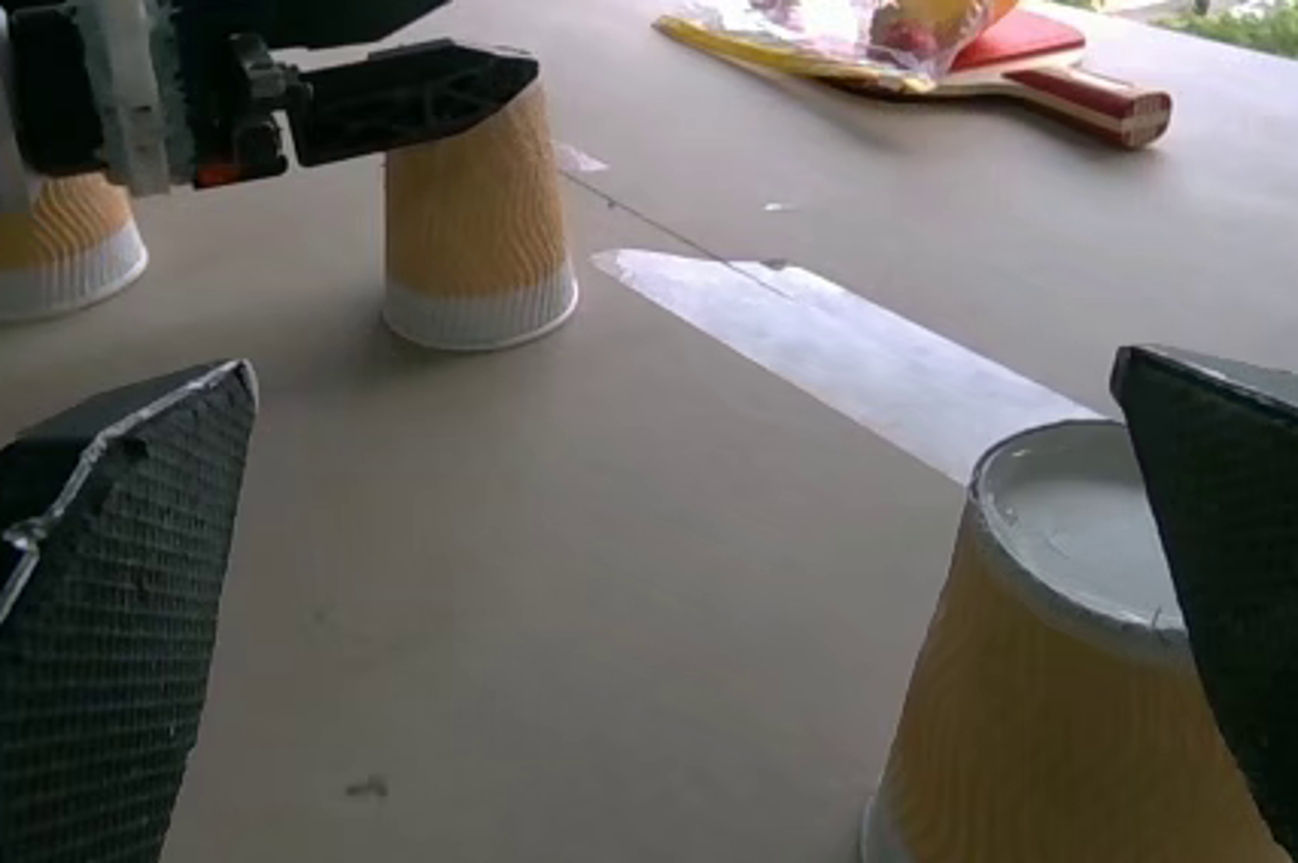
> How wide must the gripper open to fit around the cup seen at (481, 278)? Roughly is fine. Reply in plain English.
Measured across, the cup seen at (481, 278) comes to 6 centimetres.
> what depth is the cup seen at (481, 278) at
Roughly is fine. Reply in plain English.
Measured from the camera, the cup seen at (481, 278) is 39 centimetres away.
